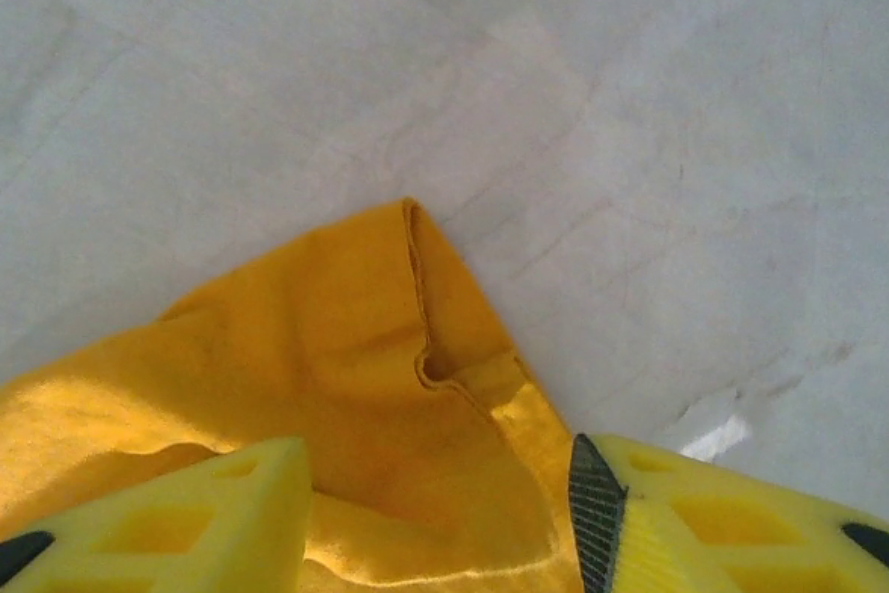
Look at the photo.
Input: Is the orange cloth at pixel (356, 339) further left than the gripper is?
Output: yes
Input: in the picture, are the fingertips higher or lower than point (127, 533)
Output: higher
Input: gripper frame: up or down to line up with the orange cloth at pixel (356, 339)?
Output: down
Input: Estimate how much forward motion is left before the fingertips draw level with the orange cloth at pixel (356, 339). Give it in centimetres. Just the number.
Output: 8.2
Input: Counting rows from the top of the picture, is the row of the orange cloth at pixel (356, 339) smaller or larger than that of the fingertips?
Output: smaller
